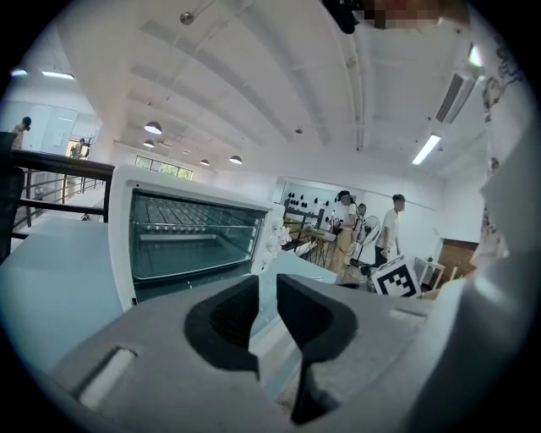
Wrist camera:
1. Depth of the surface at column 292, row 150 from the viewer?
4.30 m.
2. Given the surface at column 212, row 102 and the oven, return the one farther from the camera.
The surface at column 212, row 102.
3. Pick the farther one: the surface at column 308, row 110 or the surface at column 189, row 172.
The surface at column 189, row 172.
